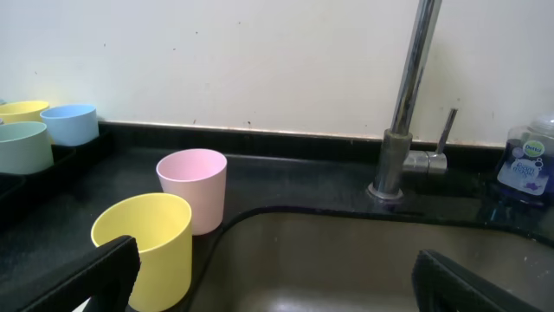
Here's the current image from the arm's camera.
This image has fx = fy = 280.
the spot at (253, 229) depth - 362 millimetres
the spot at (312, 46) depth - 431 millimetres
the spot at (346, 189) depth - 420 millimetres
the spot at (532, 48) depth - 411 millimetres
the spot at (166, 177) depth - 313 millimetres
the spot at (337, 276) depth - 351 millimetres
